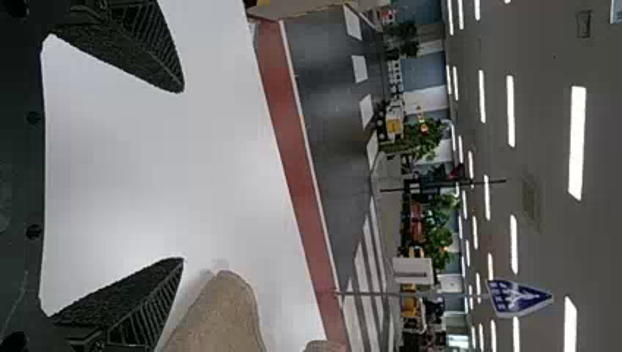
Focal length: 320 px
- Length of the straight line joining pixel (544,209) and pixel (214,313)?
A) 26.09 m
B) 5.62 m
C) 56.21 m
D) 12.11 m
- B)
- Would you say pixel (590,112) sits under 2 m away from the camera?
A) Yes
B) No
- B)
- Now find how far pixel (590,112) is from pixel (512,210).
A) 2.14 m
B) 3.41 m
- B)
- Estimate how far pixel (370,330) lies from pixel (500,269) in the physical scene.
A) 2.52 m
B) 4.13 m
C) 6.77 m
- B)
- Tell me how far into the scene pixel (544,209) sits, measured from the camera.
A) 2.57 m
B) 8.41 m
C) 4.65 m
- C)
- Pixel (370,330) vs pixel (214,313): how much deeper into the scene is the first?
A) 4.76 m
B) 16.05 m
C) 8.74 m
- A)
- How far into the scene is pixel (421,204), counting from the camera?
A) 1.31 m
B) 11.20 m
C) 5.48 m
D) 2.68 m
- B)
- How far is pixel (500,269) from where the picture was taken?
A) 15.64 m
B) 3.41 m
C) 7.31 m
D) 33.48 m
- C)
